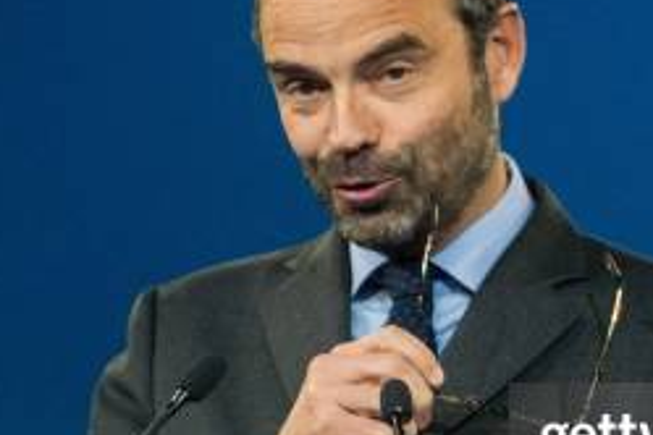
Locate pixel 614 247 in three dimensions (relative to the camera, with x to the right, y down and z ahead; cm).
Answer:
(31, 3, 596)

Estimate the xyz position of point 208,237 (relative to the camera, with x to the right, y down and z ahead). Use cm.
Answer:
(-16, 3, 758)

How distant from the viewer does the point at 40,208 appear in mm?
7711

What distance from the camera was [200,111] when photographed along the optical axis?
25.1 feet

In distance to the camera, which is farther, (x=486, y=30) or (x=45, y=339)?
(x=45, y=339)

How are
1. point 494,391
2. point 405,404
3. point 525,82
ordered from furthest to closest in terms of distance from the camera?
point 525,82, point 494,391, point 405,404

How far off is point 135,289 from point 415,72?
201 cm

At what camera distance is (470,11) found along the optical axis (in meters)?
5.82

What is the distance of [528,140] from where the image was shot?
7.27 meters

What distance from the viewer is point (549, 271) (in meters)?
5.69

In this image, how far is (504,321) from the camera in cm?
555

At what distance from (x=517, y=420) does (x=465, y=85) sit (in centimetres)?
46

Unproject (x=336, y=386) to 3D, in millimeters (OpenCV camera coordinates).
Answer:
(9, 145, 4753)

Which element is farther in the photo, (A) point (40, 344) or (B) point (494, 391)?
(A) point (40, 344)

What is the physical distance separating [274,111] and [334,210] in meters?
1.93

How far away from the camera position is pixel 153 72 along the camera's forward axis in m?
7.70

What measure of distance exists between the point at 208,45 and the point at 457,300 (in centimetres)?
198

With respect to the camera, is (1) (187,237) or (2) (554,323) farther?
(1) (187,237)

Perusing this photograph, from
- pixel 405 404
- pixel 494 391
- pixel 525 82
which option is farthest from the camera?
pixel 525 82

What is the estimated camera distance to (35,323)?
25.3 feet

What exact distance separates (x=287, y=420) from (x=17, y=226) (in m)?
2.68

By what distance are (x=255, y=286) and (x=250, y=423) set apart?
1.04ft

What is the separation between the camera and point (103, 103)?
771 centimetres
